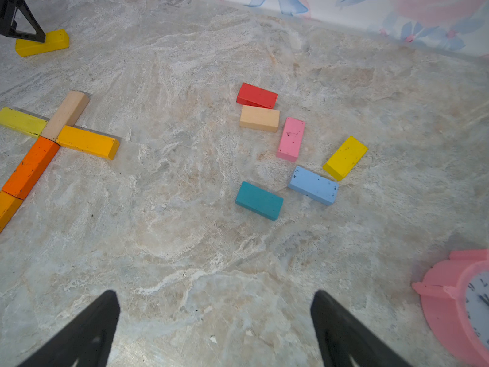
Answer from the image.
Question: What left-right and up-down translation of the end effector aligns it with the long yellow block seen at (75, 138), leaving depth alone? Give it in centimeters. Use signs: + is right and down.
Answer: [-22.1, -0.4]

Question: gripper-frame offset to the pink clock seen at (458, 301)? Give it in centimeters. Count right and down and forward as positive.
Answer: [25.0, 10.9, 8.1]

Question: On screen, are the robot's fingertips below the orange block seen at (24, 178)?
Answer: Yes.

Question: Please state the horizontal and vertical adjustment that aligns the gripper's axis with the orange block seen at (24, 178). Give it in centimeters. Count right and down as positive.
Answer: [-28.1, 3.9]

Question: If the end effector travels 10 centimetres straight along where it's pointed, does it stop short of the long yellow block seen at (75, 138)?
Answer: Yes.

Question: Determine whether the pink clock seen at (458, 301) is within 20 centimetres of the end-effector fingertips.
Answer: No.

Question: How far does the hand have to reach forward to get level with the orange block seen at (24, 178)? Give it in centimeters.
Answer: 20.6

